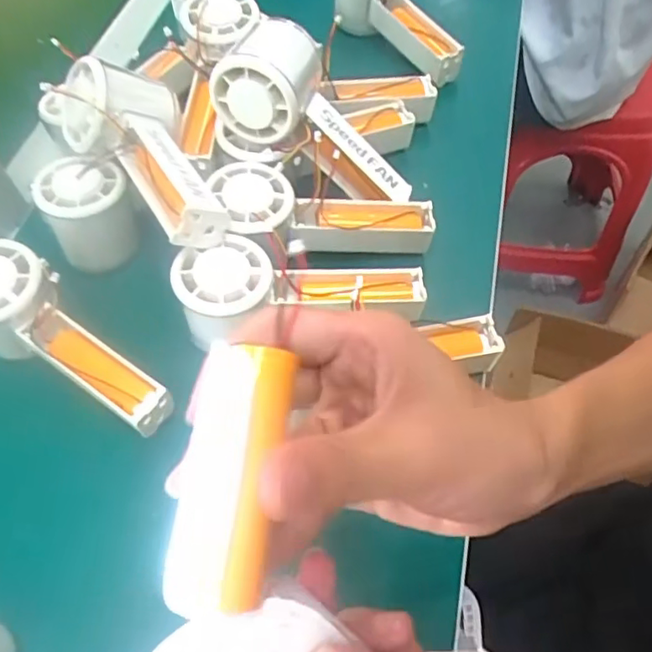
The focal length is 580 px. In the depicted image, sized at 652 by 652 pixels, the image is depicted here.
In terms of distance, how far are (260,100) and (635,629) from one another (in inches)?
14.91

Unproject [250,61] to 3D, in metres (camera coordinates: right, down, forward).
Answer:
(-0.044, -0.154, 0.338)

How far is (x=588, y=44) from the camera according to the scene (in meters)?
0.76

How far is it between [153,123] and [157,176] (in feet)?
0.19

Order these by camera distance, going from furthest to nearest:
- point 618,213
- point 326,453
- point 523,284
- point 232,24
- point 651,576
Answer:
point 523,284, point 618,213, point 232,24, point 651,576, point 326,453

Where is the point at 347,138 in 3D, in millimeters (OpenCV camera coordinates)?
(15, -127, 393)

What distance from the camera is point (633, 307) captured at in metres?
0.98

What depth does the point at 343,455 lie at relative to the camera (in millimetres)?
171

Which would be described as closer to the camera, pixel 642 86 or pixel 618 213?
pixel 642 86

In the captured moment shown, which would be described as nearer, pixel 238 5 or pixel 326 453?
pixel 326 453

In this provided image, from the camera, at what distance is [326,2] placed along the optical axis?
2.023ft

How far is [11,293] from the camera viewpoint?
0.34 m

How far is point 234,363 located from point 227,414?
0.01 metres

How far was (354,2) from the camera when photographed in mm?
540

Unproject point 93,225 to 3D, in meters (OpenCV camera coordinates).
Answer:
(-0.149, -0.065, 0.373)

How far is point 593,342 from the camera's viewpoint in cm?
98.4

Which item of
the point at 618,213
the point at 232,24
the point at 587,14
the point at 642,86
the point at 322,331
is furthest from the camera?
the point at 618,213

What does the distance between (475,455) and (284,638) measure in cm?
8.0

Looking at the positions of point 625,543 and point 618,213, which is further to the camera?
point 618,213

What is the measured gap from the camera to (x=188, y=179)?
0.34m

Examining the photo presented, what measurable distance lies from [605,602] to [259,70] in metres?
0.38

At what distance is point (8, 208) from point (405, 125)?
0.30m

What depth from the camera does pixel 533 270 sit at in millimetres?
1184
